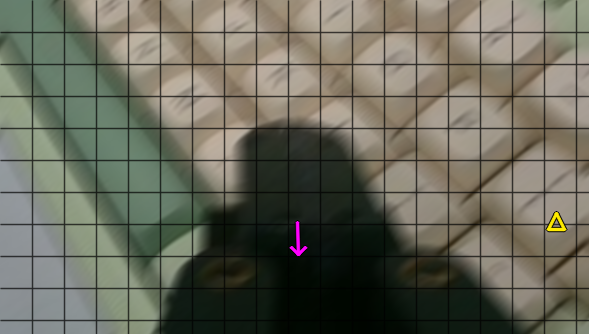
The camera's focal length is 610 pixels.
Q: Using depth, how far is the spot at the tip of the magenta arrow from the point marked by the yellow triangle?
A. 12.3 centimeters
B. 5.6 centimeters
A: B
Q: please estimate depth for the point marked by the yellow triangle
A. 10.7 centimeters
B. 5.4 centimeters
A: A
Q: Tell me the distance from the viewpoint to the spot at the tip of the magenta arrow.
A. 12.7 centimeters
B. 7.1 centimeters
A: B
